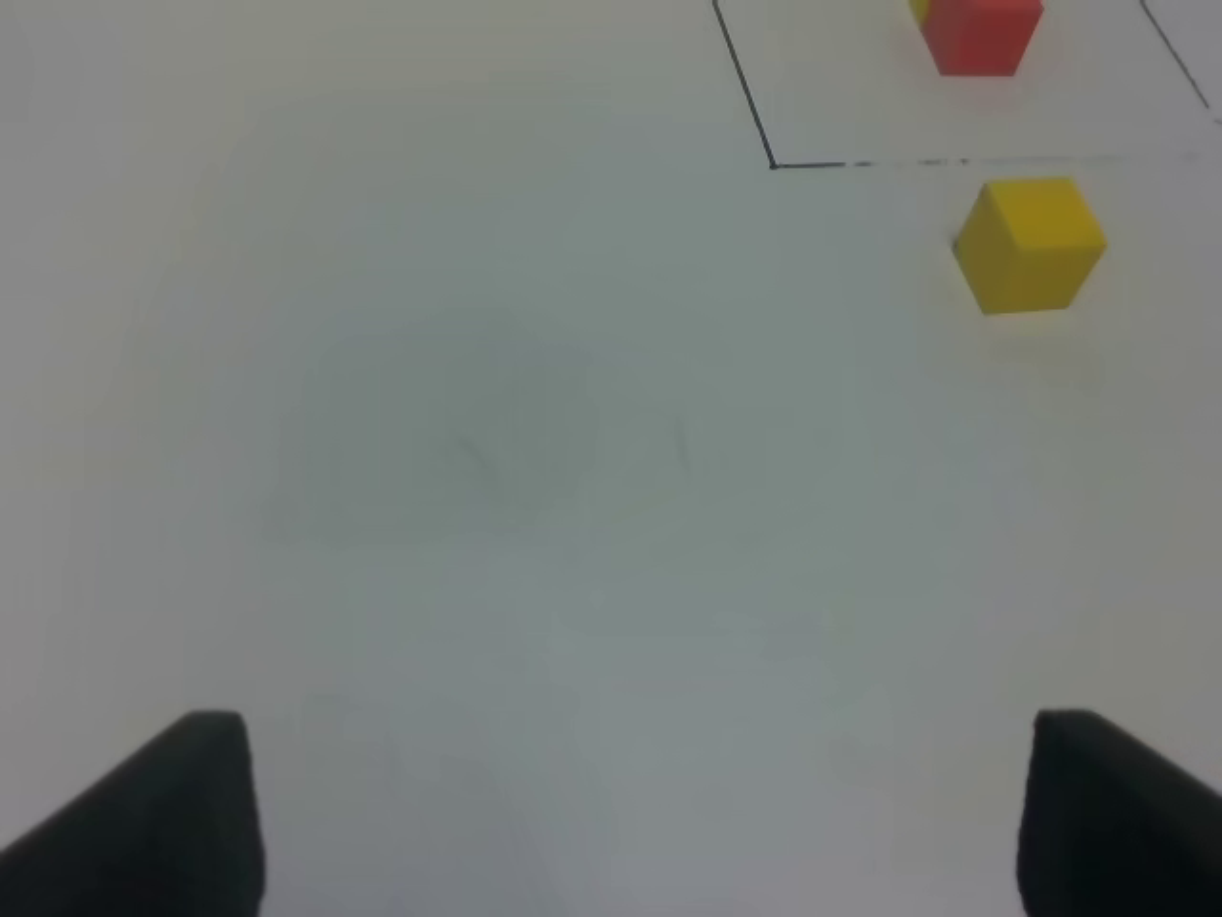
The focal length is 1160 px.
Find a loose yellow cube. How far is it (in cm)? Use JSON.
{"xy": [1028, 243], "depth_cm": 46.1}
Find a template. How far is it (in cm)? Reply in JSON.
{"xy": [860, 92], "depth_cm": 56.7}
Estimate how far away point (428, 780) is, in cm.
35.7
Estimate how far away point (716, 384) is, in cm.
45.5
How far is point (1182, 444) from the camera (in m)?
0.457
